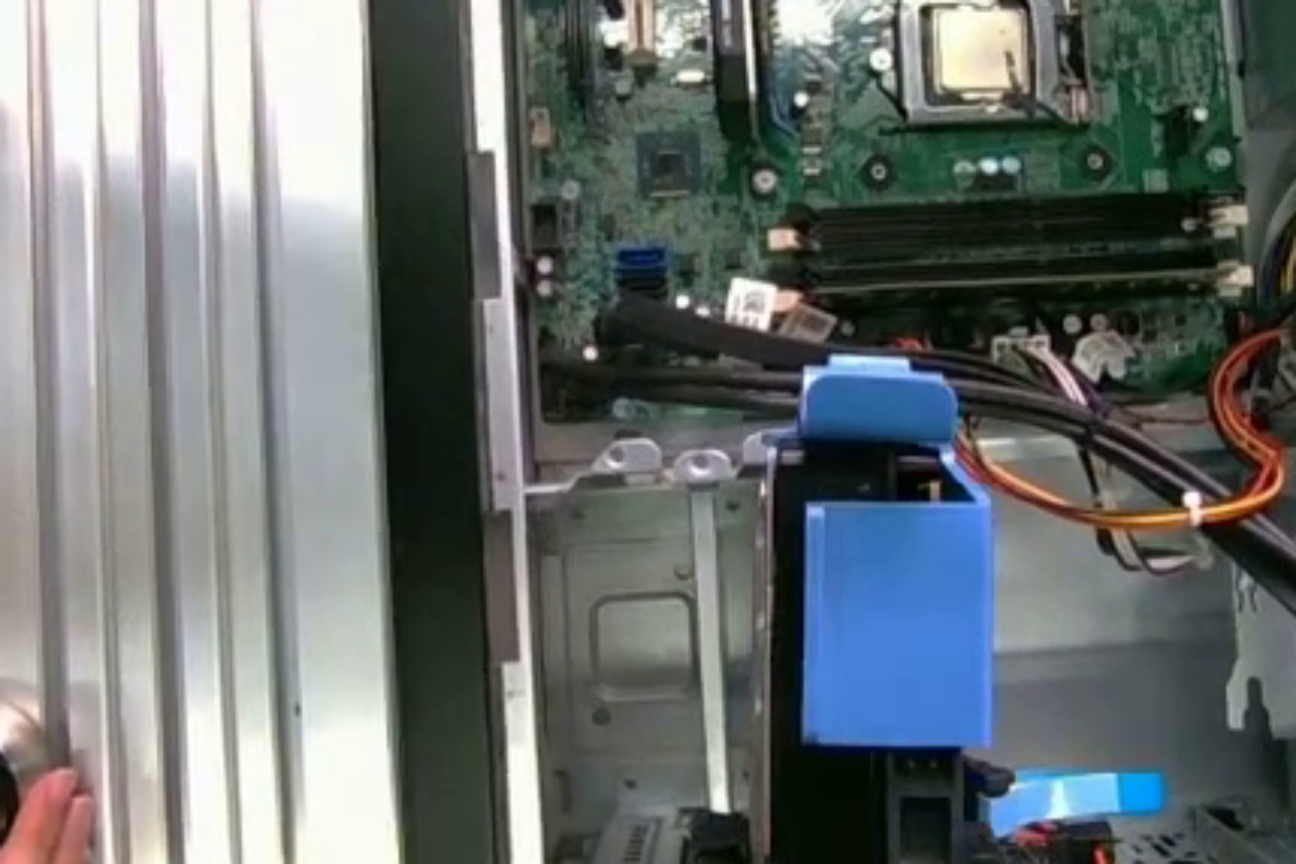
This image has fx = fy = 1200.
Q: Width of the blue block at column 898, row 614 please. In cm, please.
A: 1.8
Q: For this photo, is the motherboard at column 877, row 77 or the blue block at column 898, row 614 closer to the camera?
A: blue block
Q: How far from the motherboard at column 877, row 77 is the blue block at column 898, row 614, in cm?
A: 32.2
